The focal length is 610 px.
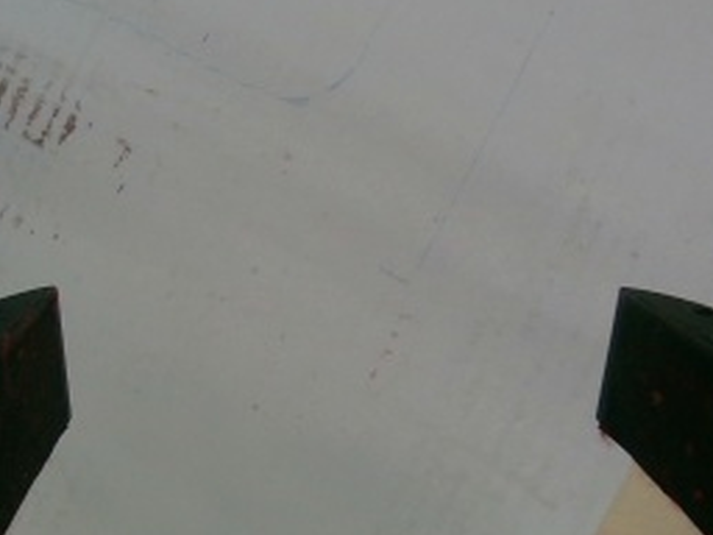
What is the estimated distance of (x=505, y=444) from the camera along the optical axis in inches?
13.38

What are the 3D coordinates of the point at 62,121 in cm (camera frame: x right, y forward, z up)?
(-18.2, 35.5, 9.1)

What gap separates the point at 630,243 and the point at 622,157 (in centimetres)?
4.9

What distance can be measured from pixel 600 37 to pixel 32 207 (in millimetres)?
349

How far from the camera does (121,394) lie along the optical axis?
33.9cm

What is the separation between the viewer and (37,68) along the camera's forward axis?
0.36 m

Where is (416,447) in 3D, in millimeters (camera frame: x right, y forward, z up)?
(32, 339, -99)

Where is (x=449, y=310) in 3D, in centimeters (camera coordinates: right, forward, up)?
(5.1, 34.8, -2.4)

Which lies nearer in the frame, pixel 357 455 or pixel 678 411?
pixel 678 411

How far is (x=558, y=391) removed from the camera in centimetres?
34.4

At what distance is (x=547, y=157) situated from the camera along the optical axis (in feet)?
1.18

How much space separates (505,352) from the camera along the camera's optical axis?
1.133 ft

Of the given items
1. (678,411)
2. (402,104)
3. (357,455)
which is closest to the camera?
(678,411)

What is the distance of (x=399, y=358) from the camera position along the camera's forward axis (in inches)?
13.56

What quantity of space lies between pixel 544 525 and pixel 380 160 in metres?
0.22

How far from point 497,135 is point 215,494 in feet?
0.85

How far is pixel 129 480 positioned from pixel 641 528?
27.9 cm

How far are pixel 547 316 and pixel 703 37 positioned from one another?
0.18 meters

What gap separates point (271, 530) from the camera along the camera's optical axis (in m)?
0.33

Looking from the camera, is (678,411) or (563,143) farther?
(563,143)

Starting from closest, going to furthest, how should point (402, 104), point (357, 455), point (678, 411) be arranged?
point (678, 411), point (357, 455), point (402, 104)

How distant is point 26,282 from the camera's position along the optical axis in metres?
0.34
